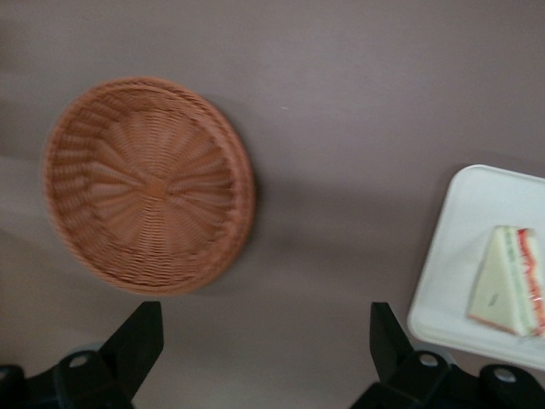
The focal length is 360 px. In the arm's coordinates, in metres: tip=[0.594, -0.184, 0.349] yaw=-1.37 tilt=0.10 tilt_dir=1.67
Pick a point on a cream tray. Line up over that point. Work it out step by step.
Cream tray: pixel (458, 271)
Going straight down, the gripper lands at: (309, 192)
Error right in the image ≈ 0.213 m
Error up in the image ≈ -0.114 m
Image right, in the arm's axes = (cos(yaw), sin(yaw)) = (cos(-1.37), sin(-1.37)) = (0.199, -0.980)
Image up, in the arm's axes = (-sin(yaw), cos(yaw)) = (0.980, 0.199)
Move = error right × image right + error up × image up = 0.213 × (0.199, -0.980) + (-0.114) × (0.980, 0.199) = (-0.069, -0.231) m
New position = tip + move = (0.594, -0.184) + (-0.069, -0.231) = (0.525, -0.415) m
Distance to move = √((-0.069)² + (-0.231)²) = 0.241 m
Lined up already (within 0.02 m)? 0.241 ≥ 0.02, so no
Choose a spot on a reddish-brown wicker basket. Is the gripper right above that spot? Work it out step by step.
Reddish-brown wicker basket: pixel (147, 184)
Going straight down, the gripper lands at: (309, 192)
Error right in the image ≈ -0.232 m
Error up in the image ≈ 0.013 m
Image right, in the arm's axes = (cos(yaw), sin(yaw)) = (cos(-1.37), sin(-1.37)) = (0.199, -0.980)
Image up, in the arm's axes = (-sin(yaw), cos(yaw)) = (0.980, 0.199)
Move = error right × image right + error up × image up = -0.232 × (0.199, -0.980) + 0.013 × (0.980, 0.199) = (-0.033, 0.230) m
New position = tip + move = (0.594, -0.184) + (-0.033, 0.230) = (0.561, 0.046) m
Distance to move = √((-0.033)² + 0.230²) = 0.232 m
Lined up (within 0.02 m)? 0.232 ≥ 0.02, so no
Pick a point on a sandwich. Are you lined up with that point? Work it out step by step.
Sandwich: pixel (513, 282)
Going straight down, the gripper lands at: (309, 192)
Error right in the image ≈ 0.254 m
Error up in the image ≈ -0.101 m
Image right, in the arm's axes = (cos(yaw), sin(yaw)) = (cos(-1.37), sin(-1.37)) = (0.199, -0.980)
Image up, in the arm's axes = (-sin(yaw), cos(yaw)) = (0.980, 0.199)
Move = error right × image right + error up × image up = 0.254 × (0.199, -0.980) + (-0.101) × (0.980, 0.199) = (-0.048, -0.269) m
New position = tip + move = (0.594, -0.184) + (-0.048, -0.269) = (0.546, -0.453) m
Distance to move = √((-0.048)² + (-0.269)²) = 0.273 m
Lined up (within 0.02 m)? 0.273 ≥ 0.02, so no
